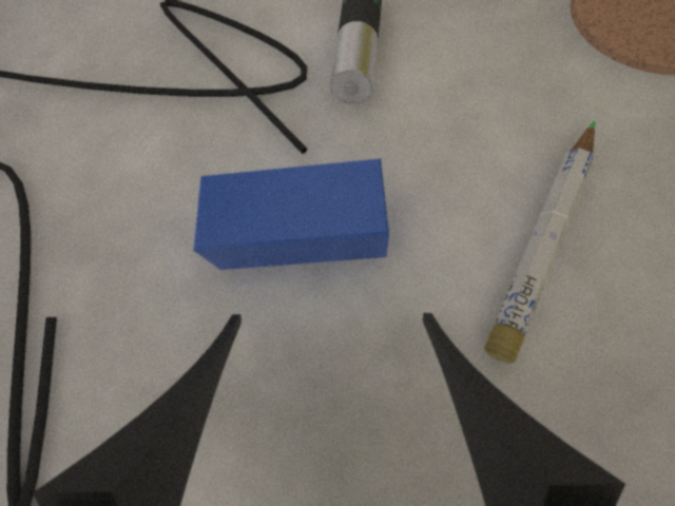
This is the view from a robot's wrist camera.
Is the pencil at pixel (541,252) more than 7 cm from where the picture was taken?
Yes
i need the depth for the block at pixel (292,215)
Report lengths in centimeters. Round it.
13
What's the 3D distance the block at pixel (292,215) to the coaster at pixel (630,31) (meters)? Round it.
0.19
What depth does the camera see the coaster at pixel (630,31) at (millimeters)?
170
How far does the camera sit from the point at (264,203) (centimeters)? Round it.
13
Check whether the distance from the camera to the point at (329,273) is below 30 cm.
Yes
